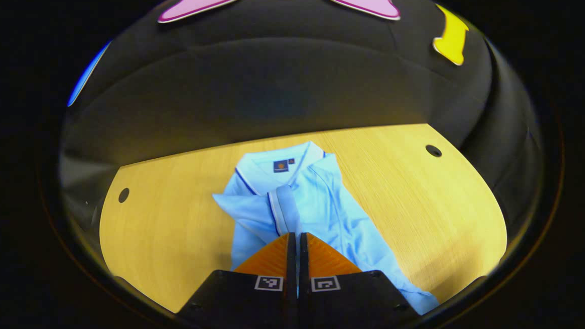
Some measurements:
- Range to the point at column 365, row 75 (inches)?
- It's about 8.9 in away.
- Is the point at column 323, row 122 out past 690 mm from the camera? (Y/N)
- N
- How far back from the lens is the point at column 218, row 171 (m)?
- Looks like 0.306 m.
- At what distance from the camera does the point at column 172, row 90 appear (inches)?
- Roughly 7.1 in from the viewpoint.
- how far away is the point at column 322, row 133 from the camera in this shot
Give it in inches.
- The depth is 14.7 in.
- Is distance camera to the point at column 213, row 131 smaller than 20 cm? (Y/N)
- N
